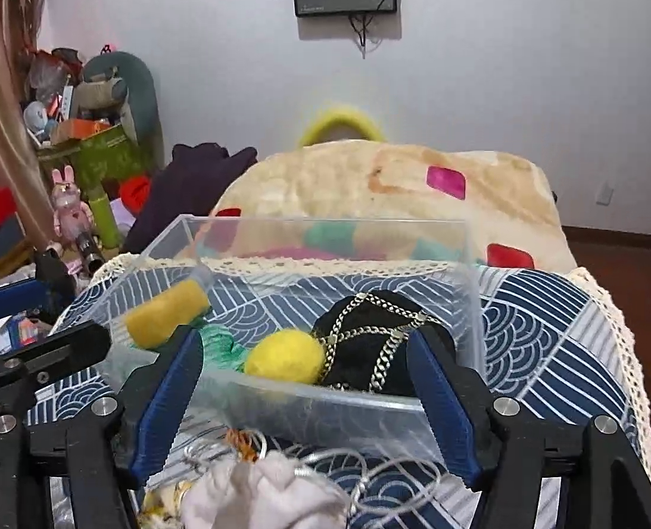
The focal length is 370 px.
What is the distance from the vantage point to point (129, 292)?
0.26m

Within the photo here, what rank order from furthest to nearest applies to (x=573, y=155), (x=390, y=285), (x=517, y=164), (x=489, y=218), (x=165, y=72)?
(x=165, y=72), (x=573, y=155), (x=517, y=164), (x=489, y=218), (x=390, y=285)

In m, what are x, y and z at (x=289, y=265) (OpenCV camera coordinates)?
(-0.034, 0.001, 0.349)

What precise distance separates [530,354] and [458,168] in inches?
23.70

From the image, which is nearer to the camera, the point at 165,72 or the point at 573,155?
the point at 573,155

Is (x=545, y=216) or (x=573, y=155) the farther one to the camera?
(x=573, y=155)

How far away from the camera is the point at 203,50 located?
1391 mm

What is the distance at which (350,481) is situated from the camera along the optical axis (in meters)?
0.19

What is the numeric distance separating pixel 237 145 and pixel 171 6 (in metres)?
0.77

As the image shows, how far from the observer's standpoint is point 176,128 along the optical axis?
64.74 inches

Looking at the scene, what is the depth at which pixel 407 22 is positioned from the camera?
3.889 ft

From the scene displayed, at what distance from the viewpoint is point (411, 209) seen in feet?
2.08

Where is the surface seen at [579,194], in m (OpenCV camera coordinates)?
(1.196, -0.305, 1.408)

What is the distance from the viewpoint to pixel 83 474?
0.167ft

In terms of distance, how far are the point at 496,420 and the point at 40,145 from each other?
191.7 centimetres

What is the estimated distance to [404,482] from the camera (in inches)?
7.21

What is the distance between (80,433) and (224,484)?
0.357 ft
